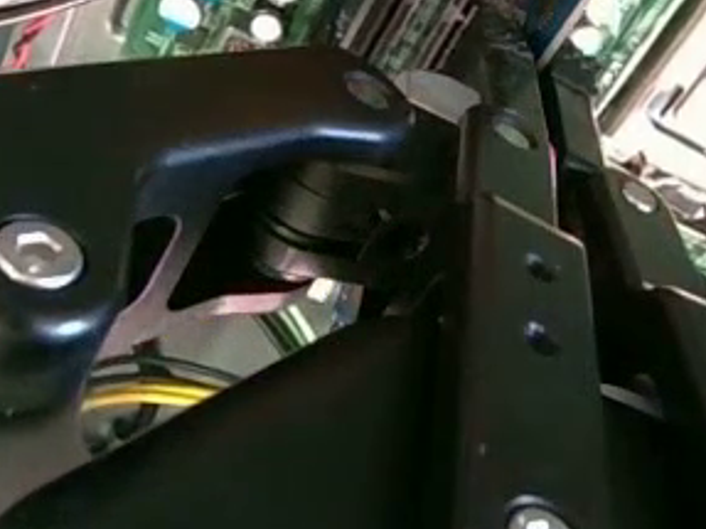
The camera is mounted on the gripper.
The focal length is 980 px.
**How far away does the spot at column 104, row 35 sit from the point where this was shot, in centimeters? Tell me briefly.**
Roughly 20.7 centimetres.

**Which is at a greater distance from the camera, the spot at column 82, row 168 or the spot at column 237, row 353? Tell me briefly.**
The spot at column 237, row 353 is further.

**Please report the distance between the lens and the spot at column 121, row 242. Measure in centimeters. Tell me briefly.**
Close to 7.8 centimetres.

**How far from the camera would you say the spot at column 55, row 335 is, in centimeters? Tell me briefly.**
The depth is 7.0 centimetres.

**Please compute the straight-line distance between the spot at column 237, row 353 and the spot at column 121, row 242. Measure in centimeters. Tell me briefly.**
They're about 18.6 centimetres apart.

**what's the real distance the spot at column 104, row 35 to the spot at column 202, row 77
Measure in centimeters. Tell me briefly.**
It's about 11.7 centimetres.

**The spot at column 202, row 77 is how far from the camera, in centimeters? Tell me briefly.**
10.0 centimetres.

